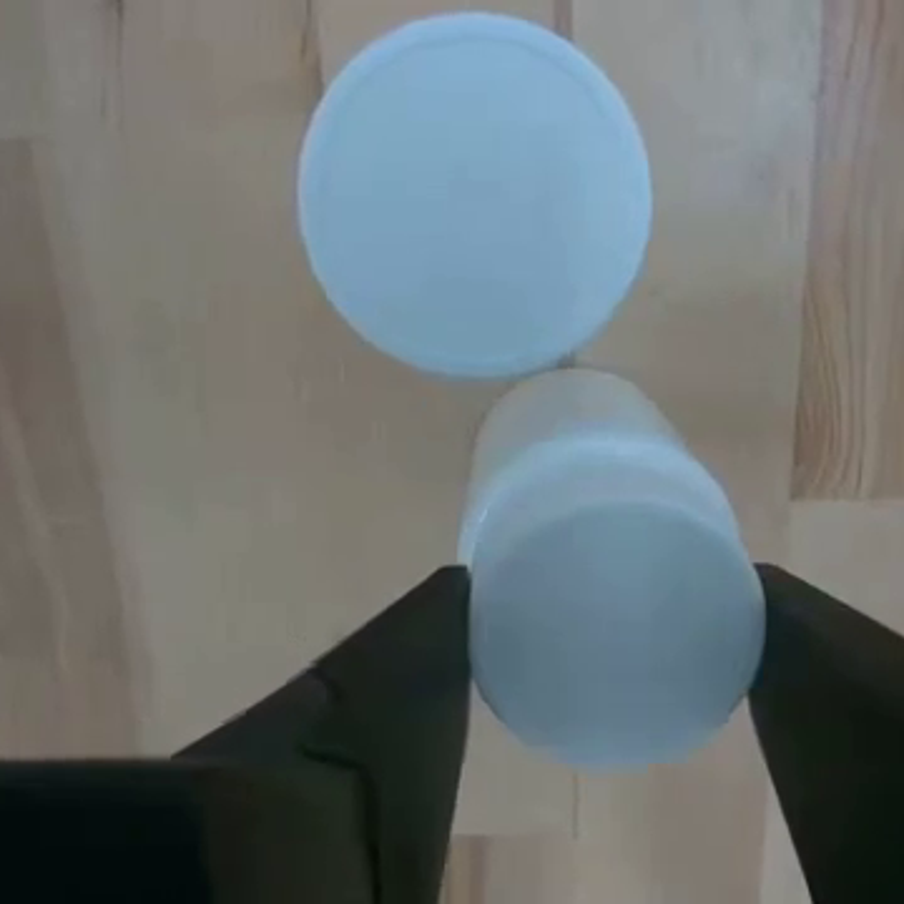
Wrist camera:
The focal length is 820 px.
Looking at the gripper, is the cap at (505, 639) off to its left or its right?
For the cap at (505, 639), it's left.

